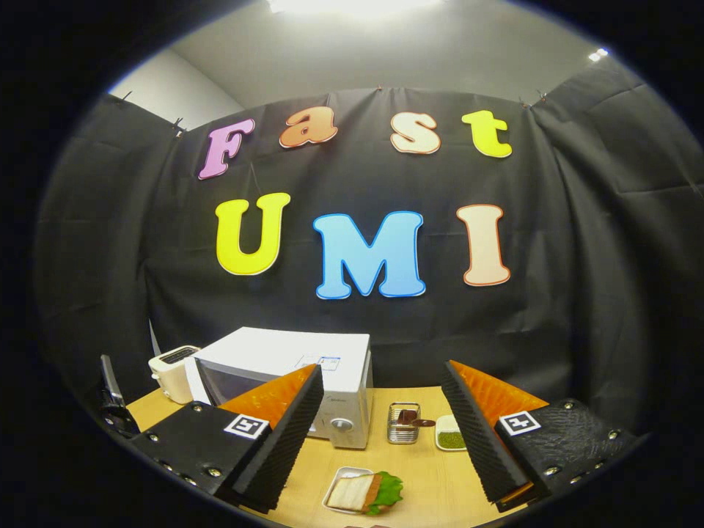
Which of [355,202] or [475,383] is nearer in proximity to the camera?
[475,383]

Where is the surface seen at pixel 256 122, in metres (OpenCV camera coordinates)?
(-0.430, -0.680, 0.765)

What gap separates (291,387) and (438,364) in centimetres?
68.8

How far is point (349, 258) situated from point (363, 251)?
0.049 metres

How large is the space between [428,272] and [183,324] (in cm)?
96.8

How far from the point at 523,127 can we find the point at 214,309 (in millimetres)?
1491

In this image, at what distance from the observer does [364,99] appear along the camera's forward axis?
2.420 feet

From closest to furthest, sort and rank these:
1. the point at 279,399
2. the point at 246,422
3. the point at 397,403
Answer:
the point at 246,422 → the point at 279,399 → the point at 397,403

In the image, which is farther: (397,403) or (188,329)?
(188,329)

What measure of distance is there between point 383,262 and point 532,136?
88.3 centimetres

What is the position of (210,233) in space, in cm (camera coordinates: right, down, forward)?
(-53.2, -12.9, 75.2)

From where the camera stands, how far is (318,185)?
745 mm

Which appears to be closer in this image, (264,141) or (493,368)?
(493,368)

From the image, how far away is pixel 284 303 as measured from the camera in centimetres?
73.4

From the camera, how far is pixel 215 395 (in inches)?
17.27

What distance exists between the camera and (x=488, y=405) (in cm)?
7.6

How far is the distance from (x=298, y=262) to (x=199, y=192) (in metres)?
0.564

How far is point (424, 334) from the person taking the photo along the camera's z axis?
67.5cm

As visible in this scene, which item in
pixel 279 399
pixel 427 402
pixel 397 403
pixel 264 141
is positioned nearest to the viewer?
pixel 279 399

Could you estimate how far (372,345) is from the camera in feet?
2.272

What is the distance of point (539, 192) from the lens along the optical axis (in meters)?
0.616

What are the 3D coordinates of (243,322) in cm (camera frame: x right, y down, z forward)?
(-38.5, 22.5, 73.3)

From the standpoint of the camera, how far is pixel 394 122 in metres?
0.731
